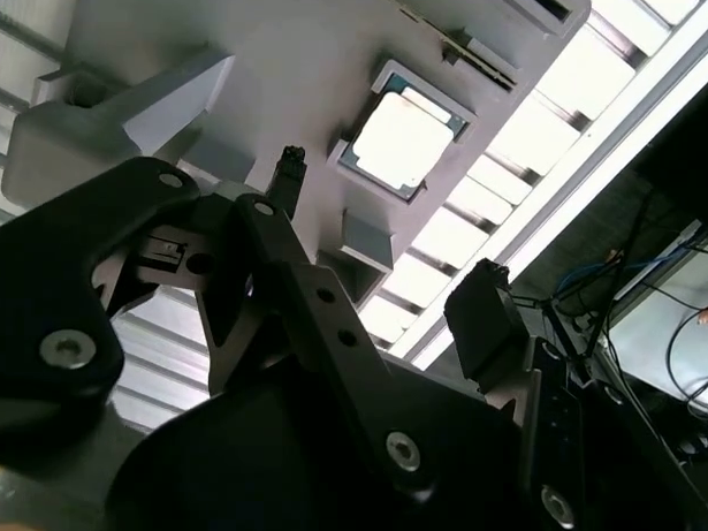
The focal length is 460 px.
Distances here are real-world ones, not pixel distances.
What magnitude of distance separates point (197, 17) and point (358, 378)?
22.1 centimetres

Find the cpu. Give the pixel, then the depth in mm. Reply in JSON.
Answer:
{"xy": [402, 141], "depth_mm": 240}

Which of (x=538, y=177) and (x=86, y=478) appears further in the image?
(x=538, y=177)

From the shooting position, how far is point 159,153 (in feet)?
0.862

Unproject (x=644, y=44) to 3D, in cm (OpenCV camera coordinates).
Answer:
(15.1, -11.5, 23.3)

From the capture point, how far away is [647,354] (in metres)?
1.318

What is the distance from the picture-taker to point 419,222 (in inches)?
11.17

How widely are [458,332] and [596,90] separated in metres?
0.185

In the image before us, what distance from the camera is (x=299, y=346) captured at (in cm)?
8.0

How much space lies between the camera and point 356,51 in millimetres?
230

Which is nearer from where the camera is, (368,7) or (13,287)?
(13,287)

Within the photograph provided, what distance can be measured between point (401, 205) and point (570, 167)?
0.104 m

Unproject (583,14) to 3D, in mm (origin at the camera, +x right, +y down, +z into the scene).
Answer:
(110, -121, 216)

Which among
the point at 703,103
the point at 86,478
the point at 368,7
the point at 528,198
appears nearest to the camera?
the point at 86,478

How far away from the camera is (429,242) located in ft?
0.986

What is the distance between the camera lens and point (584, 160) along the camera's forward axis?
267mm

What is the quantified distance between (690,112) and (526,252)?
1.090m

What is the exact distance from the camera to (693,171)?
1.007m
